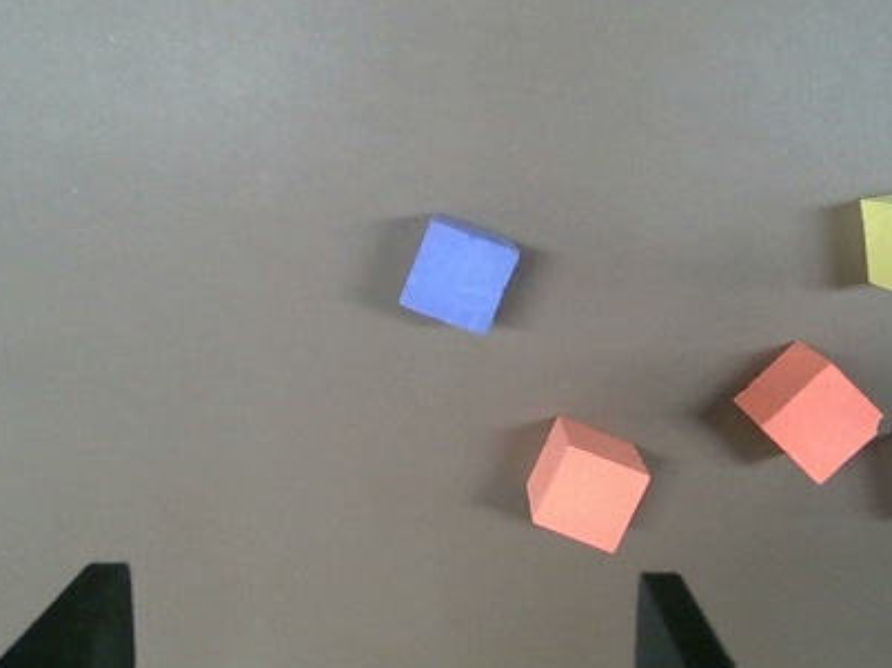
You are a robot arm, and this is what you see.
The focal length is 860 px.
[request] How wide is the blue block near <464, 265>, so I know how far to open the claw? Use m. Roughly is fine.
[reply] About 0.06 meters, judging by the image.
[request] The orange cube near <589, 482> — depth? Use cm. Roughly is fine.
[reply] 57 centimeters.
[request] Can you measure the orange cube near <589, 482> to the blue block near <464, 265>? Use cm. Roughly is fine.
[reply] Estimated: 17 centimeters.
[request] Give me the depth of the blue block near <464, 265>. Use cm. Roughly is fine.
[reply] Maybe 54 centimeters.
